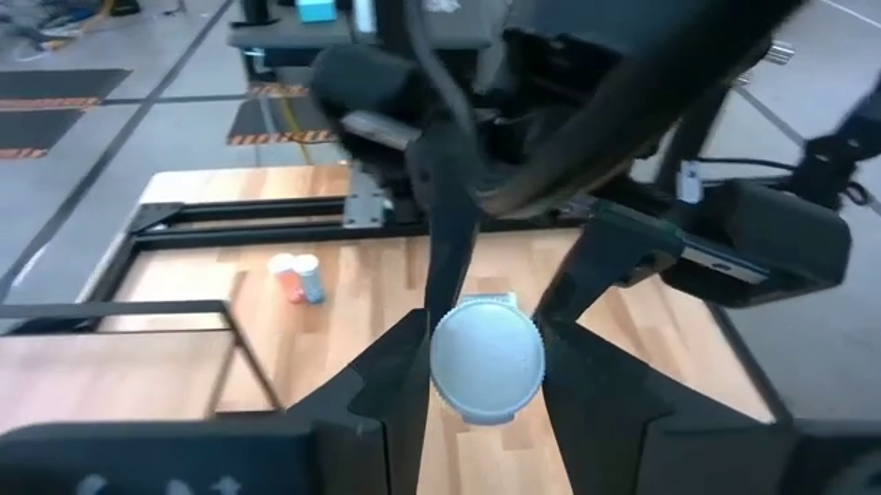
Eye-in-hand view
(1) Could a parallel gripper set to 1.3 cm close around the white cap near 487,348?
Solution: no
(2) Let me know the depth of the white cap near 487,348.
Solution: ~9.7 cm
